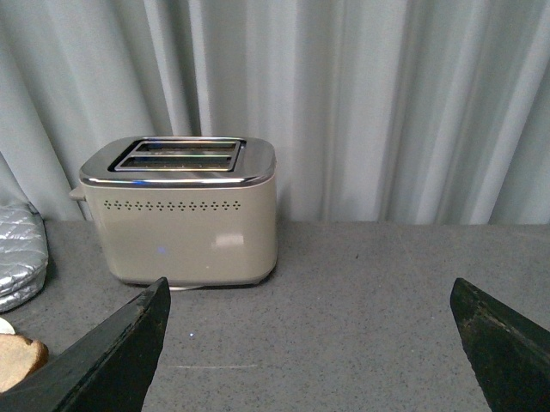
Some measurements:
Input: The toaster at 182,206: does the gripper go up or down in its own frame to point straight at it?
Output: It's down in the gripper's frame.
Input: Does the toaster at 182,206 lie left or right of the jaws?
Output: Going by the photo, left.
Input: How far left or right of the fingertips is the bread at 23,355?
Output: Just about 28.8 centimeters to the left.
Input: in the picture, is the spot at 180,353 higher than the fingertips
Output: No.
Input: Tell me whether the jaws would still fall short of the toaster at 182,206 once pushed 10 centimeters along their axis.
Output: yes
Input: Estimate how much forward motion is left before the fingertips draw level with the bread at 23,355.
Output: 16.8 centimeters.
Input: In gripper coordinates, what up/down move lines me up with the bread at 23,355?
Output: It's 25.8 centimeters down in the gripper's frame.
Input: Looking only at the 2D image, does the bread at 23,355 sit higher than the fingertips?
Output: No.
